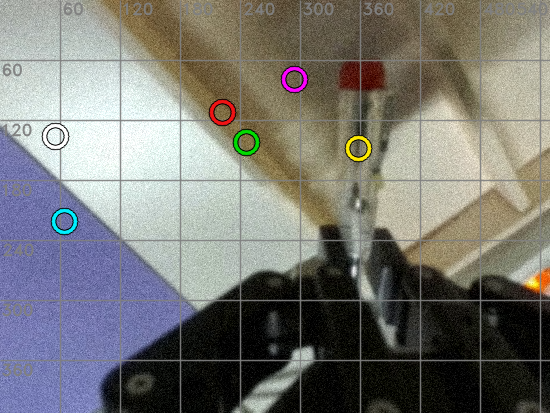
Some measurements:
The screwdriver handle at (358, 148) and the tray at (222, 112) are 0.07 m apart.
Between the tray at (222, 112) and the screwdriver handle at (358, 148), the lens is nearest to the screwdriver handle.
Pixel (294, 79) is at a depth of 0.18 m.
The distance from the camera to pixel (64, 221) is 0.21 m.
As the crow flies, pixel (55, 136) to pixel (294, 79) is 0.11 m.
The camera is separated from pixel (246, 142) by 0.20 m.
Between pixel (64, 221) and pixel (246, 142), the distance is 0.10 m.
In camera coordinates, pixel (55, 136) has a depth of 0.19 m.
